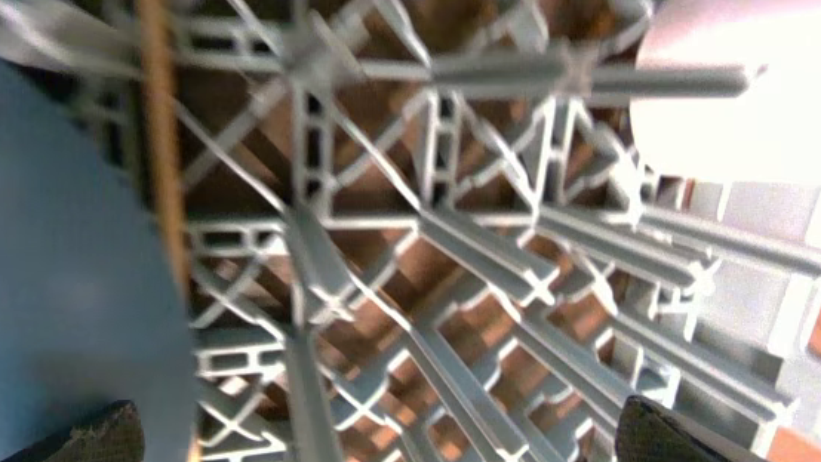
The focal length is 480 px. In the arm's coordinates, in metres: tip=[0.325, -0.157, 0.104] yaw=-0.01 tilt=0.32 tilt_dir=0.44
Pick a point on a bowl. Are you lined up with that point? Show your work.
Bowl: pixel (24, 295)
Where the gripper would land: (298, 275)
Offset right in the image ≈ -0.061 m
Offset up in the image ≈ 0.029 m (measured parallel to the ground, though from here the point appears below the landing spot)
Image right, in the arm's axes = (cos(yaw), sin(yaw)) = (cos(-0.01), sin(-0.01)) = (1.000, -0.010)
Image up, in the arm's axes = (-sin(yaw), cos(yaw)) = (0.010, 1.000)
Move = offset right · image right + offset up · image up = -0.061 · (1.000, -0.010) + 0.029 · (0.010, 1.000) = (-0.061, 0.030) m
Target = tip + move = (0.325, -0.157) + (-0.061, 0.030) = (0.264, -0.127) m
Length of the move = √((-0.061)² + 0.030²) = 0.068 m
Lined up (within 0.02 m)? 0.068 ≥ 0.02, so no
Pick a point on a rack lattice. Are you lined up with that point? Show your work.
Rack lattice: pixel (498, 252)
Where the gripper would land: (298, 275)
Offset right in the image ≈ 0.050 m
Offset up in the image ≈ 0.023 m
Image right, in the arm's axes = (cos(yaw), sin(yaw)) = (cos(-0.01), sin(-0.01)) = (1.000, -0.010)
Image up, in the arm's axes = (-sin(yaw), cos(yaw)) = (0.010, 1.000)
Move = offset right · image right + offset up · image up = 0.050 · (1.000, -0.010) + 0.023 · (0.010, 1.000) = (0.050, 0.022) m
Target = tip + move = (0.325, -0.157) + (0.050, 0.022) = (0.375, -0.135) m
Length of the move = √(0.050² + 0.022²) = 0.055 m
Lined up (within 0.02 m)? 0.055 ≥ 0.02, so no
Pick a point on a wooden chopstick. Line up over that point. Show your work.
Wooden chopstick: pixel (159, 147)
Where the gripper would land: (298, 275)
Offset right in the image ≈ -0.045 m
Offset up in the image ≈ 0.052 m
Image right, in the arm's axes = (cos(yaw), sin(yaw)) = (cos(-0.01), sin(-0.01)) = (1.000, -0.010)
Image up, in the arm's axes = (-sin(yaw), cos(yaw)) = (0.010, 1.000)
Move = offset right · image right + offset up · image up = -0.045 · (1.000, -0.010) + 0.052 · (0.010, 1.000) = (-0.044, 0.052) m
Target = tip + move = (0.325, -0.157) + (-0.044, 0.052) = (0.281, -0.105) m
Length of the move = √((-0.044)² + 0.052²) = 0.068 m
Lined up to begin with (within 0.02 m)? 0.068 ≥ 0.02, so no
